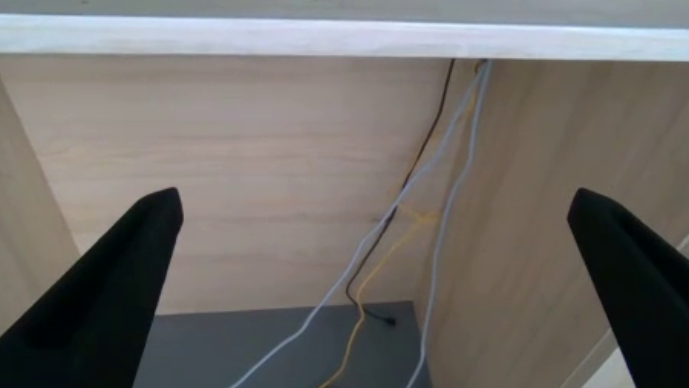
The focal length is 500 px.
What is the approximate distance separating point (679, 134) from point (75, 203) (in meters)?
0.944

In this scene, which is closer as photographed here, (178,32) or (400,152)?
(178,32)

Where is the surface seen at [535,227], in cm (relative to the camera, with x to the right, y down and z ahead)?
(27.2, 5.1, 71.5)

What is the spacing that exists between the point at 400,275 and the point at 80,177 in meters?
0.729

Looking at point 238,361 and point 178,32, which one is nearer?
point 178,32

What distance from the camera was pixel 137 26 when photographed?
21.2 centimetres

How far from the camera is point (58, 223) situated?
92.1 cm

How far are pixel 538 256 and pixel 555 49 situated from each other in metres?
0.518

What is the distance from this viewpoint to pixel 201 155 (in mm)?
910

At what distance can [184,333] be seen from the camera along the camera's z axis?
46.97 inches

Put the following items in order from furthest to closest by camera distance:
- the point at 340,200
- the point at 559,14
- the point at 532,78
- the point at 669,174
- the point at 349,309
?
the point at 349,309
the point at 340,200
the point at 532,78
the point at 669,174
the point at 559,14

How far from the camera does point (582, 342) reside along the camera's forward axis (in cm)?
61.6

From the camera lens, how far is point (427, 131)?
928mm

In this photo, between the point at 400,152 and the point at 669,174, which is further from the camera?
the point at 400,152

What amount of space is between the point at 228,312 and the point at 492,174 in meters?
0.750

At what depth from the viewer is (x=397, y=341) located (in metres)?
1.216

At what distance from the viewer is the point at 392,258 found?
1.168 meters

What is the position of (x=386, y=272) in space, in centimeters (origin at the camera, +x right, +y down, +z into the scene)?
(10.0, 19.5, 120.2)

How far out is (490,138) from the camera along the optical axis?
834mm

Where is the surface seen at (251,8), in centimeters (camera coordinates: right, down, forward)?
(-4.0, -7.9, 22.1)

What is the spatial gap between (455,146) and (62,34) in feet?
2.630

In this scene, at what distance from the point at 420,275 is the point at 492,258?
397 millimetres

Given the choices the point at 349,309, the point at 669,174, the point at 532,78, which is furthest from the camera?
the point at 349,309
